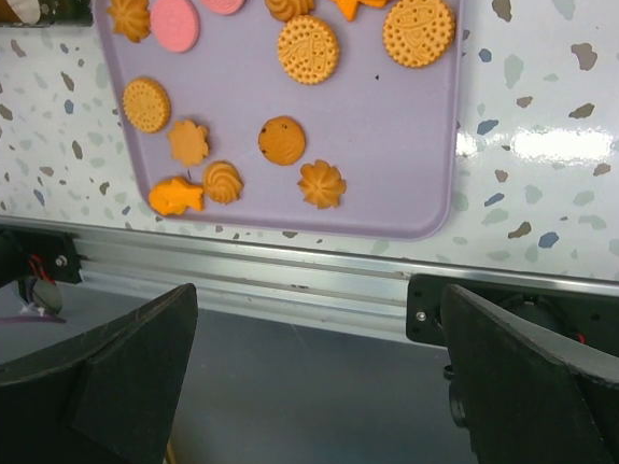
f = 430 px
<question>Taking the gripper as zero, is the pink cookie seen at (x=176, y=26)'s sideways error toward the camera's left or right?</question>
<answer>Left.</answer>
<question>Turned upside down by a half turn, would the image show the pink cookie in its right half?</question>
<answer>Yes.</answer>
